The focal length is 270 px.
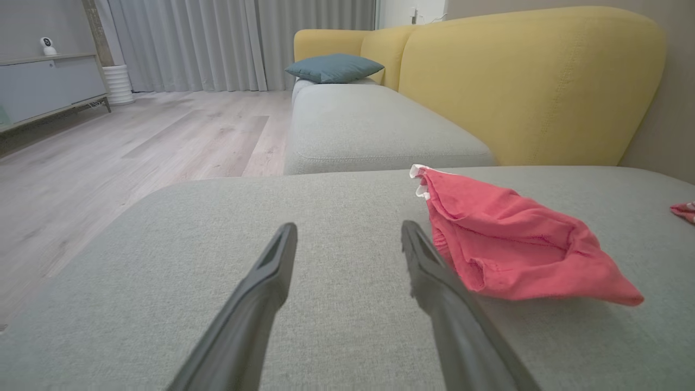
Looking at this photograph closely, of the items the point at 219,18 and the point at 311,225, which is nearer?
the point at 311,225

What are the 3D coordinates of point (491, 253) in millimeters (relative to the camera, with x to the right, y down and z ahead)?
(114, 36, 208)

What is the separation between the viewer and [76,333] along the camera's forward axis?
20.8 cm

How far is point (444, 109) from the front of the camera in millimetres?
1032

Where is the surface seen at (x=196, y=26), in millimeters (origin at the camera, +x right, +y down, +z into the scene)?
(-1754, -2104, 2986)

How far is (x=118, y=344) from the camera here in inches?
7.85

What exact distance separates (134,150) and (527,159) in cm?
194.6

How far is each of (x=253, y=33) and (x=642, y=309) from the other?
12.660 feet

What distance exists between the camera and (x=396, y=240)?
0.296 metres

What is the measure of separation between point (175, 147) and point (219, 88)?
2183 mm

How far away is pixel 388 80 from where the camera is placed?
1.700m

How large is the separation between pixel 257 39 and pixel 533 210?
3770 millimetres

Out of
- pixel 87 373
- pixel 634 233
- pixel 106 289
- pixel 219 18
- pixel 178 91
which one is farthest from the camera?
pixel 178 91

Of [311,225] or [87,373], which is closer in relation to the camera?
[87,373]

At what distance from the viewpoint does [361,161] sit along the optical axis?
639mm

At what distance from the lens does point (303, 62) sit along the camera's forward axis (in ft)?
5.703

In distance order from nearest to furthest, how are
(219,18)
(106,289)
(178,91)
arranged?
(106,289)
(219,18)
(178,91)

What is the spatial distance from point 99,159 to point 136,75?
2489mm

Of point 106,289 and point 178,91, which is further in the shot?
point 178,91

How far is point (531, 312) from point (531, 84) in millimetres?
632

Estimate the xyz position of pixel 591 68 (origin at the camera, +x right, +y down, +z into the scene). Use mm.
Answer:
(523, -299, 542)

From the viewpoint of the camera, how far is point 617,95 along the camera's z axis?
572 mm

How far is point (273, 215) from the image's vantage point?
34.2 centimetres
